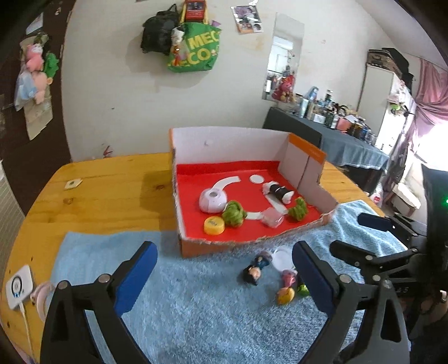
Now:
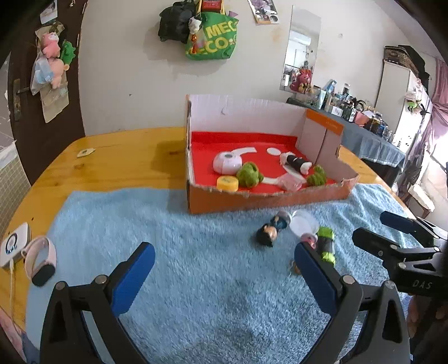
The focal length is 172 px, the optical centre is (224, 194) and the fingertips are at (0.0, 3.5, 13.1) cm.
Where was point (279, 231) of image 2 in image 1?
[262, 268]
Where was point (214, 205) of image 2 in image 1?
[204, 250]
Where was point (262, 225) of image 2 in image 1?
[247, 266]
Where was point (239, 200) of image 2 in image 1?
[226, 247]
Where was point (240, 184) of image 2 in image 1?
[226, 225]
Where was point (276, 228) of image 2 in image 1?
[260, 268]
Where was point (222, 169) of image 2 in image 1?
[208, 208]
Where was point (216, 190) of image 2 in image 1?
[205, 243]
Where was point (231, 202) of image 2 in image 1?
[219, 248]
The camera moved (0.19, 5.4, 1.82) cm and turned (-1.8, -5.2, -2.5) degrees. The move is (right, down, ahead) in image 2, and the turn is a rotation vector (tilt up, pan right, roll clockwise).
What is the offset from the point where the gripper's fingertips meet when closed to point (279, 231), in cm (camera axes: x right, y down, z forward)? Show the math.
Same point in image 1: (262, 268)
Lens distortion: too large to triangulate
Depth by eye ≈ 20.1 cm
Right of the camera ≈ 6.7 cm
Down from the camera ≈ 4.6 cm
Offset = (right, down, depth) − fingertips = (6.7, 4.6, 20.1) − (0.0, 3.5, 13.1) = (6.7, 1.1, 7.0) cm
Between the fingers? no
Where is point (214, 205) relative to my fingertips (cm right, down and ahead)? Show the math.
Same point in image 1: (204, 250)
Lens distortion: too large to triangulate
Depth by eye ≈ 20.3 cm
Right of the camera = (x − centre x) × depth / focal length = (214 − 224) × 20.3 / 172 = -1.2 cm
Down from the camera = (y − centre y) × depth / focal length = (205 − 194) × 20.3 / 172 = 1.3 cm
Offset = (right, down, depth) − fingertips = (-1.2, 1.3, 20.3) − (0.0, 3.5, 13.1) = (-1.2, -2.2, 7.2) cm
Between the fingers? no
